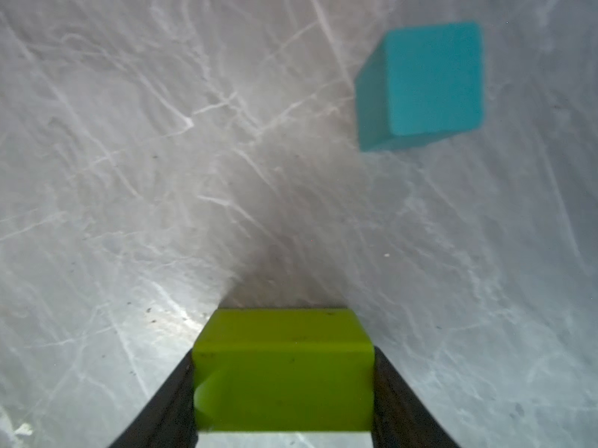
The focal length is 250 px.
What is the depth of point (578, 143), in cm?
10.9
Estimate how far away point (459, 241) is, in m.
0.112
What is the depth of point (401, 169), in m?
0.108
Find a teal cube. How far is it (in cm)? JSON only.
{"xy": [418, 80], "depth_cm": 7.7}
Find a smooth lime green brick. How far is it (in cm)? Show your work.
Position in the image: (284, 364)
Edges: (194, 370), (373, 369)
Span in pixels = sqrt((373 - 194)^2 + (370 - 369)^2) = 179 px
True span: about 5.8 cm
Depth = focal length * true span / span in pixels = 250 * 5.8 / 179 = 8.1 cm
